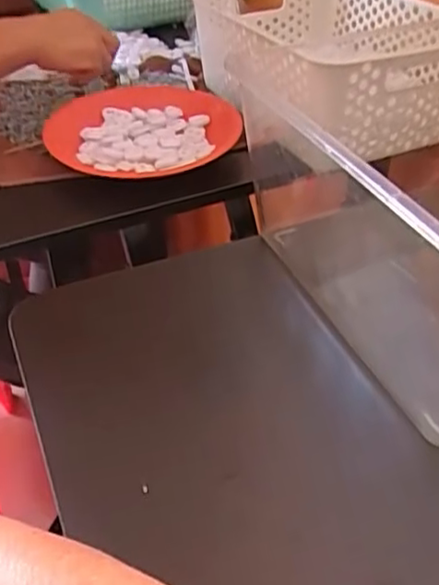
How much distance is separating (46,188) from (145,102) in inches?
6.52

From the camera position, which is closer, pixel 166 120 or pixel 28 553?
pixel 28 553

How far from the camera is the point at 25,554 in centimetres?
25.3

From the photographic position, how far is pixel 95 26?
0.703m

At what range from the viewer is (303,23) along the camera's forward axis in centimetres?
85.4

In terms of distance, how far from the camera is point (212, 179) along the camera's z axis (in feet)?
1.947

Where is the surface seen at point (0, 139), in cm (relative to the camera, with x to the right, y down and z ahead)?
(-22.8, -15.9, 65.8)

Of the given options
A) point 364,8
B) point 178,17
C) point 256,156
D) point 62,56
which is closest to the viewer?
point 256,156

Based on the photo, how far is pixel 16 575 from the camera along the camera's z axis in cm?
24.4

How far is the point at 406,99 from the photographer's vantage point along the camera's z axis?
23.55 inches

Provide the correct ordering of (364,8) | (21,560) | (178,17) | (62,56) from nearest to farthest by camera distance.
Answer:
(21,560) < (62,56) < (364,8) < (178,17)

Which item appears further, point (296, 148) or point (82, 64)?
point (82, 64)

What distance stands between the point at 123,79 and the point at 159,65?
0.159ft

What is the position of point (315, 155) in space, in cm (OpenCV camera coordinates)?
(9.2, -13.1, 61.0)

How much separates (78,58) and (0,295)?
31.1cm

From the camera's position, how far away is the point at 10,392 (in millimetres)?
1357

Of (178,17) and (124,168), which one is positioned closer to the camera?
(124,168)

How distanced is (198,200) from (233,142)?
0.080m

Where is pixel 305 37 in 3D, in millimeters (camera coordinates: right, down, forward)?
(117, -348, 866)

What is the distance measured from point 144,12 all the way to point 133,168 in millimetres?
476

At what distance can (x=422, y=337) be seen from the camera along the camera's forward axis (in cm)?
41.3

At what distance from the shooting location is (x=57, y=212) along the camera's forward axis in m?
0.609

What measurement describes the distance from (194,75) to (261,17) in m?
0.113
